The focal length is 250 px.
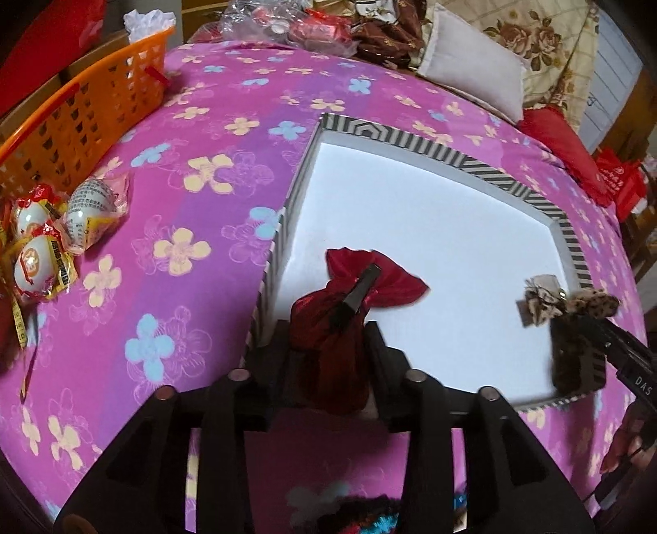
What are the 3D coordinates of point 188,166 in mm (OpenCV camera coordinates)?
(-117, -88, 182)

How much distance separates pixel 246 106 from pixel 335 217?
207 millimetres

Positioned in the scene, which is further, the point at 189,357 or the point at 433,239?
the point at 433,239

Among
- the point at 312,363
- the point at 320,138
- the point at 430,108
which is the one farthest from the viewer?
the point at 430,108

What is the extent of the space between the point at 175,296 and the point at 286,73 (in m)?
0.398

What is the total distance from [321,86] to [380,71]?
0.212m

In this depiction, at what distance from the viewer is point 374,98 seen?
12.41 inches

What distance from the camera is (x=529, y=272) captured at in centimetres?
19.5

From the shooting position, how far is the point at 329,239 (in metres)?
0.175

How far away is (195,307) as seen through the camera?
140mm

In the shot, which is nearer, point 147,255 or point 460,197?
point 147,255

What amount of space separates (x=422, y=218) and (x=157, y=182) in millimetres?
233

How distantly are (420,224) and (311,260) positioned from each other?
0.097 metres

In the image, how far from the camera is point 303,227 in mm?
176

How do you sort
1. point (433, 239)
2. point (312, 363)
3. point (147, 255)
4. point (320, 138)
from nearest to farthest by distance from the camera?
point (312, 363) < point (147, 255) < point (433, 239) < point (320, 138)

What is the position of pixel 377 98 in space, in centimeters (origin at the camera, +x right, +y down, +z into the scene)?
(8.0, -25.9, 31.7)

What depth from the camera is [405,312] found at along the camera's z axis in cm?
15.7

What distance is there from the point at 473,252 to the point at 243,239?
7.34 inches

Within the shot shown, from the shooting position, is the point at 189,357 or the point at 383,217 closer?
the point at 189,357

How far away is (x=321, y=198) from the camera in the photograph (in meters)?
0.191

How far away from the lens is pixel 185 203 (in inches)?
6.84

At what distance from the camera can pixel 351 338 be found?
0.121 meters

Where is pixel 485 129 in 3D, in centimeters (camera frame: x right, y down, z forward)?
(29.2, -25.4, 34.1)
